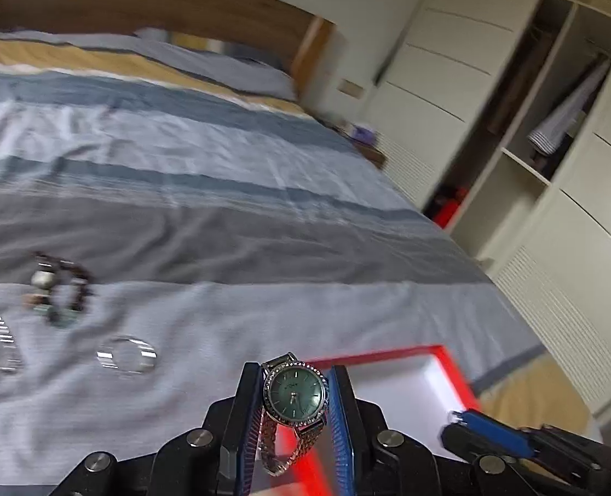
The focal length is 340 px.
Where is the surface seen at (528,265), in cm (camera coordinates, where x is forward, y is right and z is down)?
(117.7, 92.2, 4.4)

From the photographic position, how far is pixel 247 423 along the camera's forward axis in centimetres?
8.0

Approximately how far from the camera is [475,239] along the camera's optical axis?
1747 mm

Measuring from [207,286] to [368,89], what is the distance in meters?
2.05

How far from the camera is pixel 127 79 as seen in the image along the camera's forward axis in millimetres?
877

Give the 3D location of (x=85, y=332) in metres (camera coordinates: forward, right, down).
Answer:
(0.222, -0.176, 0.062)

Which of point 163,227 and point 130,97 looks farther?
point 130,97

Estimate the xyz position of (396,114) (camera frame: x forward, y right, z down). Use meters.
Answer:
(1.857, 0.541, -0.804)

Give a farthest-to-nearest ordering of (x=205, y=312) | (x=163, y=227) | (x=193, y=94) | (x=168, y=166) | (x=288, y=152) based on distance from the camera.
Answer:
(x=193, y=94), (x=288, y=152), (x=168, y=166), (x=163, y=227), (x=205, y=312)

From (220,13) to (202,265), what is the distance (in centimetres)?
153.9

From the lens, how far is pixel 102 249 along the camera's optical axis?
0.30m

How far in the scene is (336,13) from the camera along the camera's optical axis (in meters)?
1.57

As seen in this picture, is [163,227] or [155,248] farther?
[163,227]

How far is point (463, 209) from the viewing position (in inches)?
60.80

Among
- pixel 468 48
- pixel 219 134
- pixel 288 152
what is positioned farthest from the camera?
pixel 468 48

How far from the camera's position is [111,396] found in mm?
192

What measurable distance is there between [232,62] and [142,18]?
0.51 m

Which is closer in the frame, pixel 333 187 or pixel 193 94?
pixel 333 187

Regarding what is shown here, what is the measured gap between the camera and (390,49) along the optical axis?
184.0 cm

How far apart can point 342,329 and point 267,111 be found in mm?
1019

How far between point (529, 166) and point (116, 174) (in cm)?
153.1

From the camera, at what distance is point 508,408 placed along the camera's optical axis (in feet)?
1.17

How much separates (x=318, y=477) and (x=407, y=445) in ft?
0.49
